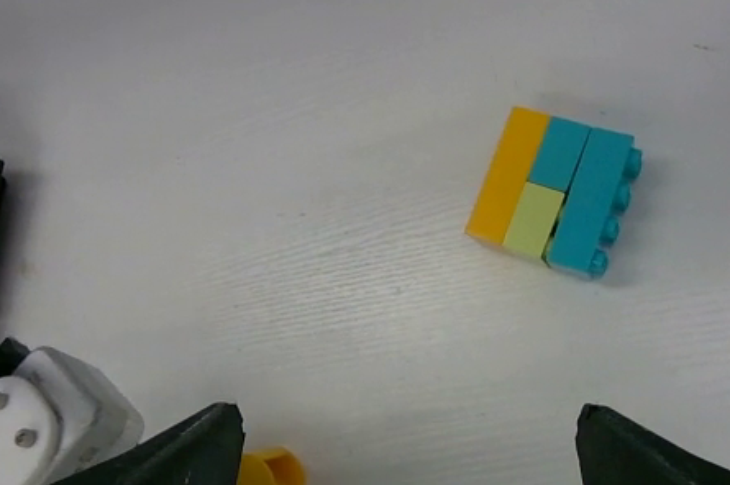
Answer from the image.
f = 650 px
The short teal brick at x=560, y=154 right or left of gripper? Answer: right
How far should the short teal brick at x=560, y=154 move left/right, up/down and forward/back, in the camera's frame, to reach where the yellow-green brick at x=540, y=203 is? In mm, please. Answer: left: 9 / down: 22 / forward: 1
